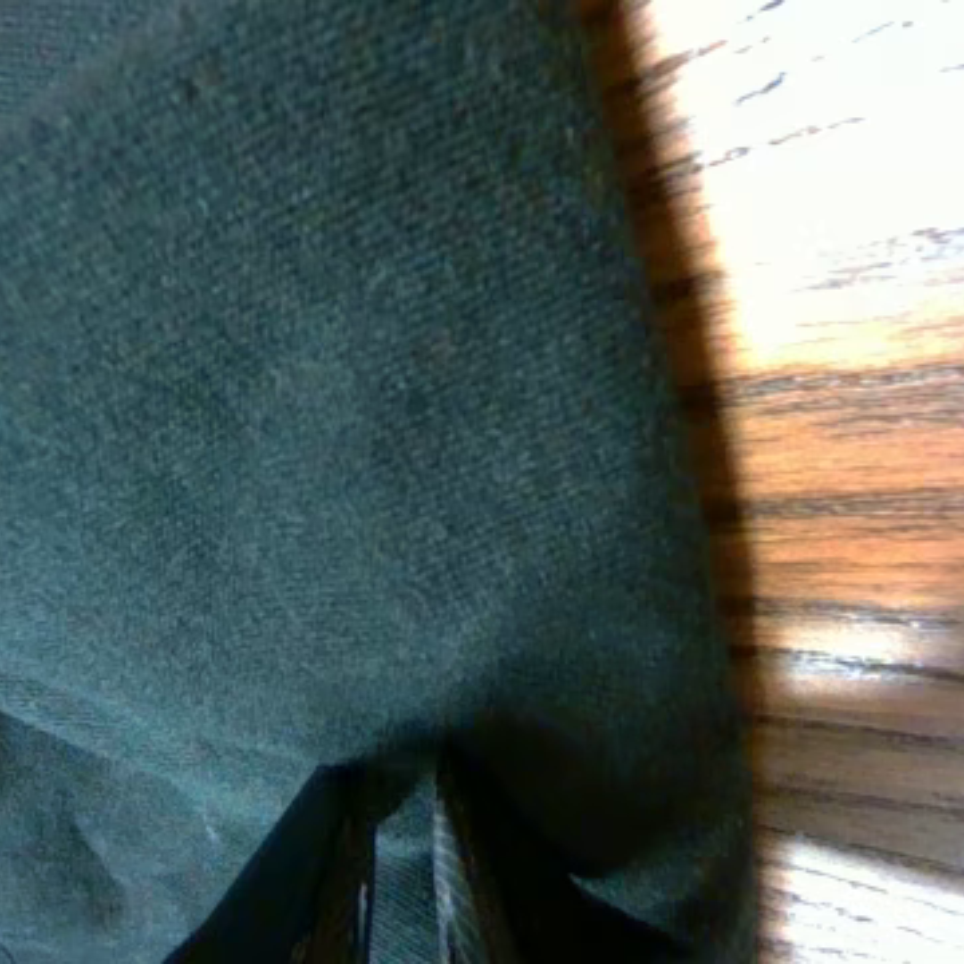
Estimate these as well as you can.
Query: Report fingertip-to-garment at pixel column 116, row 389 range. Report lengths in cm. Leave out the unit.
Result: 5.3
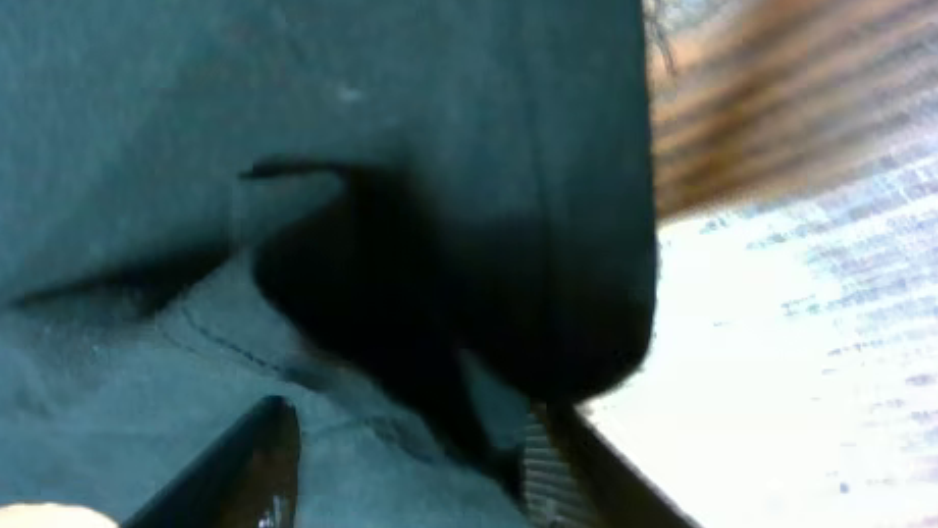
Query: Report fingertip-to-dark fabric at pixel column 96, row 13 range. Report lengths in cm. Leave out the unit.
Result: 8.5
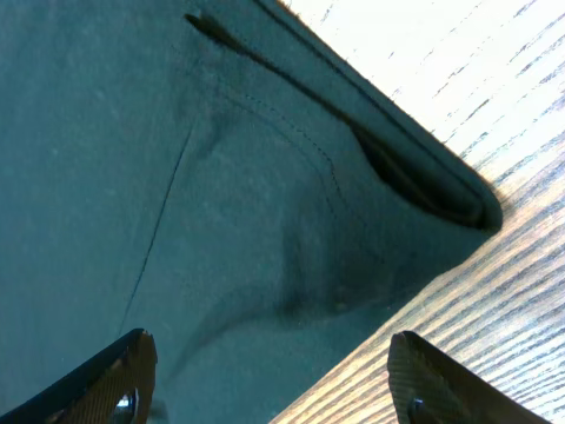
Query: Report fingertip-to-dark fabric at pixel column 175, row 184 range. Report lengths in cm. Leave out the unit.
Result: 10.7
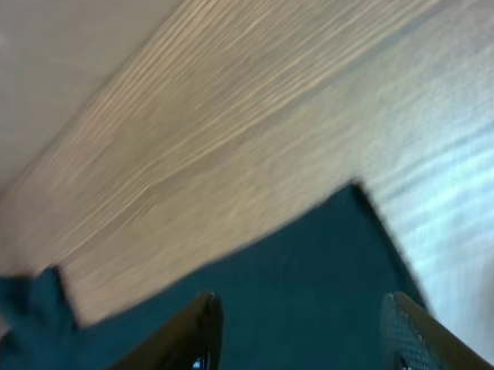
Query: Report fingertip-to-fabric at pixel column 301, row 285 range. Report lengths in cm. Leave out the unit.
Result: 17.8
